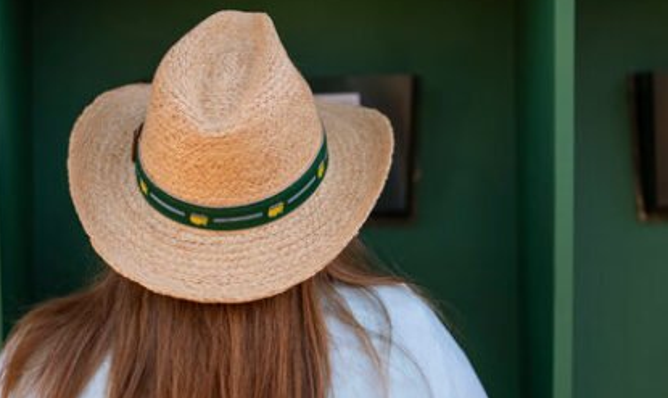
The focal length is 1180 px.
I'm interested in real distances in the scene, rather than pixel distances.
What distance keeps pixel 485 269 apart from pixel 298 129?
105 cm

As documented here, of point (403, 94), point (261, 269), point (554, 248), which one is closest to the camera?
point (261, 269)

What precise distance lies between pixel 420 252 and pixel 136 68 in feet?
2.28

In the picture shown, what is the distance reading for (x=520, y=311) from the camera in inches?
95.3

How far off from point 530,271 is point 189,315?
1015 mm

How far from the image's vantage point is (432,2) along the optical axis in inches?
95.6

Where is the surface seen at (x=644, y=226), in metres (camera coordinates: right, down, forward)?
(0.64, 0.06, 2.46)

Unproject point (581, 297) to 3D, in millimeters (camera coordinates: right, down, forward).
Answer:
(514, 205, 2467)

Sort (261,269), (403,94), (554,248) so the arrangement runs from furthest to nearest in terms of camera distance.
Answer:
1. (403,94)
2. (554,248)
3. (261,269)

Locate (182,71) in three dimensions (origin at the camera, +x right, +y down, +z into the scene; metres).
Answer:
(-0.19, -0.16, 1.47)

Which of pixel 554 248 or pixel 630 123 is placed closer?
pixel 554 248

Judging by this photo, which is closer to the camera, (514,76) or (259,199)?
(259,199)

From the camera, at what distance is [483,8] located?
2.43m

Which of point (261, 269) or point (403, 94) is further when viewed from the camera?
point (403, 94)

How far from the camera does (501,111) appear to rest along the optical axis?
96.1 inches

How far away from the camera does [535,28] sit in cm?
219

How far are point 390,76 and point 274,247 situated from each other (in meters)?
0.98

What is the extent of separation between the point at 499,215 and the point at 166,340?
3.85 feet

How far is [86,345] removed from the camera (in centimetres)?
146

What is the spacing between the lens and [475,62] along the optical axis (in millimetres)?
2434

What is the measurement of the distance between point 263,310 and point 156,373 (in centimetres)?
15

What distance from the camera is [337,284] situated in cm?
155

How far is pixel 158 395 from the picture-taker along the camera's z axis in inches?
54.6
